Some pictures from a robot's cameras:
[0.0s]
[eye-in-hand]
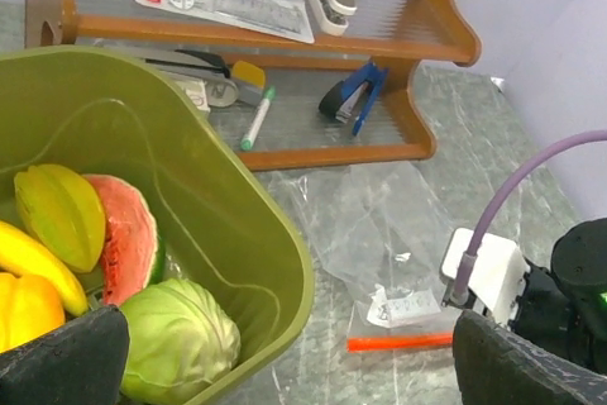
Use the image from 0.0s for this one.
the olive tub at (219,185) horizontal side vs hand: left
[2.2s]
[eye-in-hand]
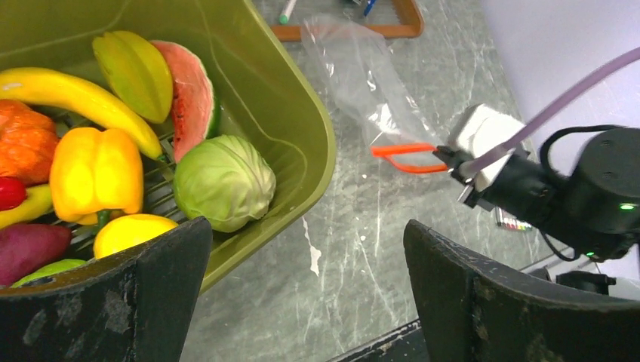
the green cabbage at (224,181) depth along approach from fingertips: 10.5 centimeters
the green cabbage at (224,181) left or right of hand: left
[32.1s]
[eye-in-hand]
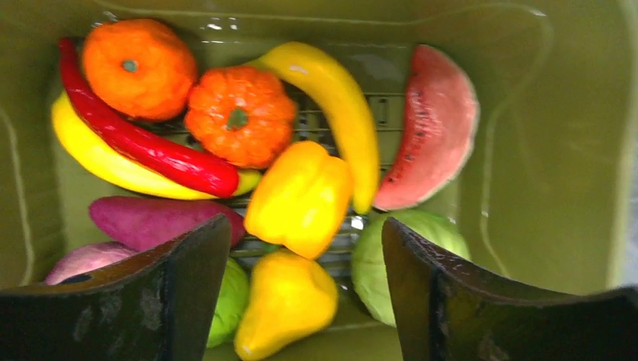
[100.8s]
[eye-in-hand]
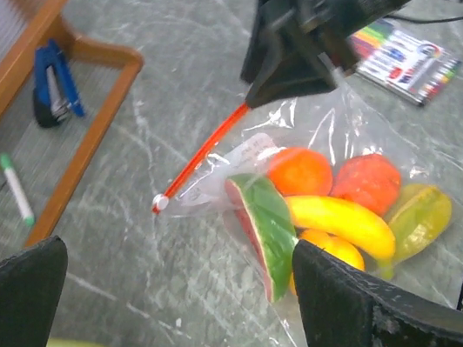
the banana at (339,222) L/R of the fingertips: right
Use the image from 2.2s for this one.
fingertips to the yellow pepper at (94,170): 21.7 centimeters
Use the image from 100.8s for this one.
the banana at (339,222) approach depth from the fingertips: 13.4 centimeters
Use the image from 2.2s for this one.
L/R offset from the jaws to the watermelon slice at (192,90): left 13.6 centimeters
